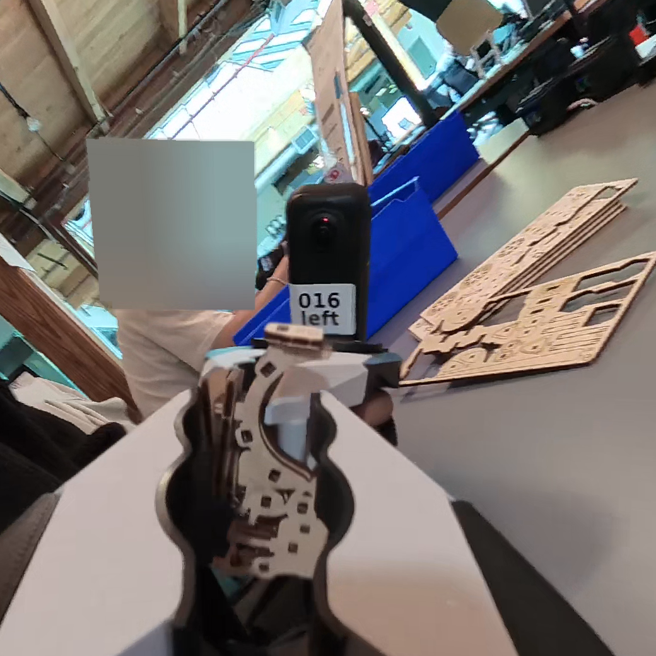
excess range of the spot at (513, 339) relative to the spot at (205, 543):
21.1cm
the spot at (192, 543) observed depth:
14.5cm
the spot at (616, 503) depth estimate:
20.0cm
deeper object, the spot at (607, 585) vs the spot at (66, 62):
the spot at (66, 62)
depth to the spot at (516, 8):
434.8cm
